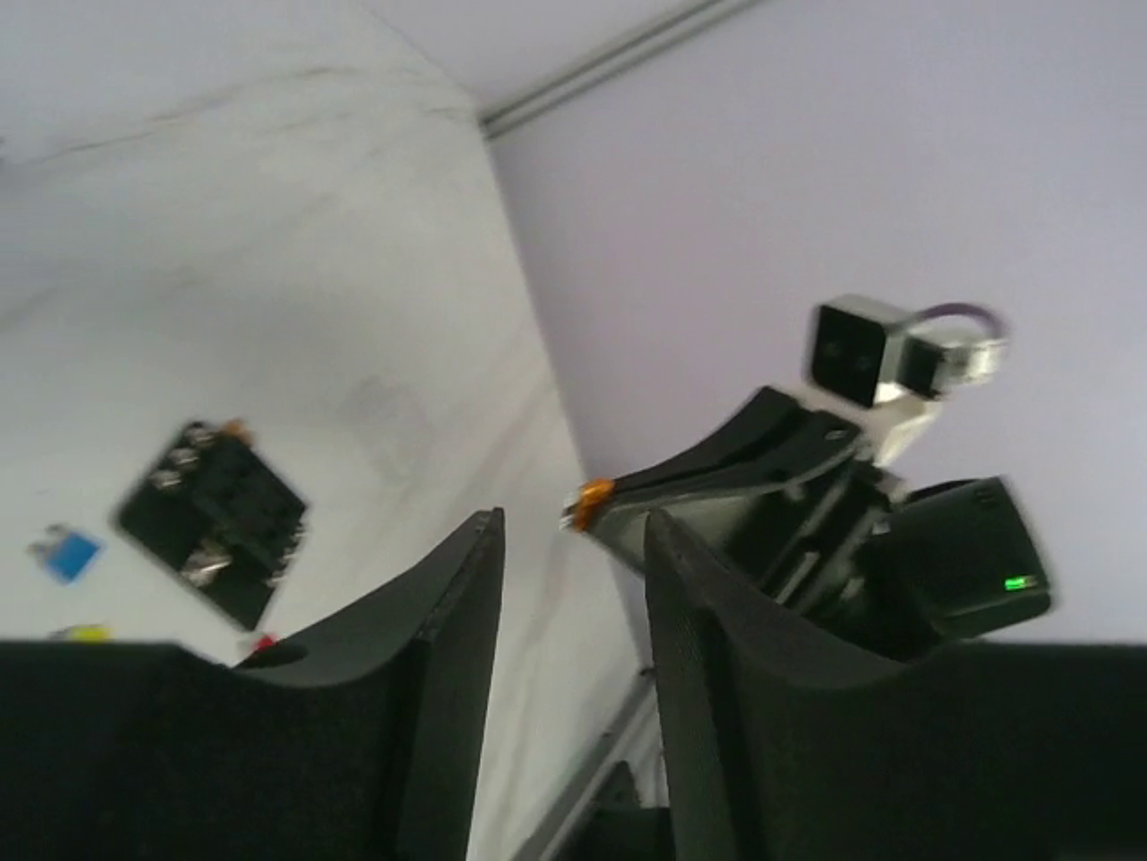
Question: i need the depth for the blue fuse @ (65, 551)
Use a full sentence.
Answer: The range from the camera to the blue fuse @ (65, 551) is 27.2 centimeters.

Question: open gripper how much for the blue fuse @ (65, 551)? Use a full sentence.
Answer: The breadth of the blue fuse @ (65, 551) is about 1.8 centimeters.

